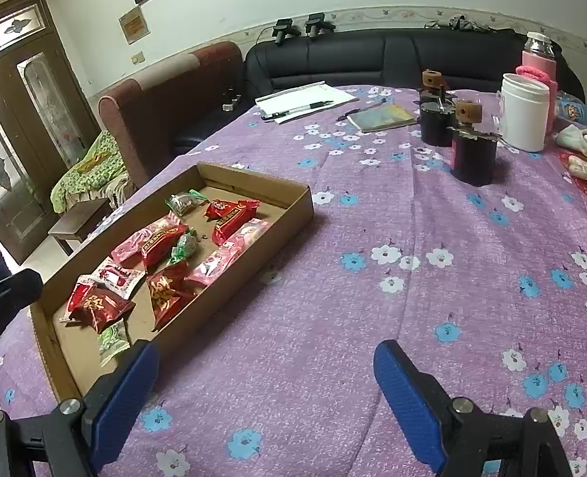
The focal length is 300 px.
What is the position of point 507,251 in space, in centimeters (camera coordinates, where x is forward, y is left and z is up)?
(22.9, -20.1, -0.8)

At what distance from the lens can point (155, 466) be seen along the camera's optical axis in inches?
5.71

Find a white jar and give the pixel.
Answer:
(525, 112)

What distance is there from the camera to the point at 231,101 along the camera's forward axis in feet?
5.134

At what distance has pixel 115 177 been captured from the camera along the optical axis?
164.8 cm

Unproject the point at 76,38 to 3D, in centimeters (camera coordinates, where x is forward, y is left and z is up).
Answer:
(198.8, 216.8, 217.8)

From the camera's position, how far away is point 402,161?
367 millimetres

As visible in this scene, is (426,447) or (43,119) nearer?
(426,447)

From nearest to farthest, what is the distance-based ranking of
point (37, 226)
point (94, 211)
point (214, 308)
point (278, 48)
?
point (214, 308), point (94, 211), point (278, 48), point (37, 226)

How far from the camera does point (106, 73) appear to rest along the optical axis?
88.37 inches

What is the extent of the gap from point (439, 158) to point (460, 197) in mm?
91

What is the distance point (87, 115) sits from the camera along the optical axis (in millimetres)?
2573

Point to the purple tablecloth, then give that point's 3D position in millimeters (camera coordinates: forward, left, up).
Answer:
[439, 302], at (212, -116, -48)

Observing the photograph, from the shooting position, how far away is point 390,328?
20.6 cm

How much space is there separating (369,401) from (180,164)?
1.556ft

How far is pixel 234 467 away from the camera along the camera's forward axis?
0.476 ft

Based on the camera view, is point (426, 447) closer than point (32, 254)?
Yes

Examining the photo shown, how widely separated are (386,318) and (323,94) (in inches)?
22.76

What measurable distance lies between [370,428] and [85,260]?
36.2 centimetres
